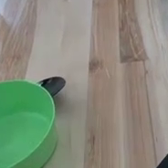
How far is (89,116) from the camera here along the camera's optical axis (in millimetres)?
362

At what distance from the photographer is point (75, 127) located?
356 millimetres

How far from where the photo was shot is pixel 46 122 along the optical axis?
365mm

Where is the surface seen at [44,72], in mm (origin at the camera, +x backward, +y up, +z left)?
(-436, 15, 51)

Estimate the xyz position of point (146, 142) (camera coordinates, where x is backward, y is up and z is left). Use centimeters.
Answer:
(-31.7, -6.3, -6.8)

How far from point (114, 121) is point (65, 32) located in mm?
199

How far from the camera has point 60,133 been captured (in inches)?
13.97

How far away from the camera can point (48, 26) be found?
511 mm

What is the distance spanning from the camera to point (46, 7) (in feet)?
1.818

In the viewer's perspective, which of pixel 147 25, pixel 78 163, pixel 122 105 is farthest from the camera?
pixel 147 25

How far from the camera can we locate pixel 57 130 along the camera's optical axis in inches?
14.15

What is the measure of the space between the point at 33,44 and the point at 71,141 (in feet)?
0.651

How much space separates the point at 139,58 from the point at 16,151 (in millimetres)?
194

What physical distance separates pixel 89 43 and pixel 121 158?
0.205m

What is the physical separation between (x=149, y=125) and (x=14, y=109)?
163mm

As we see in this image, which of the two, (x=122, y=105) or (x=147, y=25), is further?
(x=147, y=25)

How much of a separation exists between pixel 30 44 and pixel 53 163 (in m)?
0.219

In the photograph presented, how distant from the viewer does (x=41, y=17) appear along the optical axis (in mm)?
534

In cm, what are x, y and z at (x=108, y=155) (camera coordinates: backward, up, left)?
(-31.8, -7.7, -2.6)

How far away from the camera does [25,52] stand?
47.7 cm

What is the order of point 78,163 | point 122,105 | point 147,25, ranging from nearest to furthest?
point 78,163 → point 122,105 → point 147,25
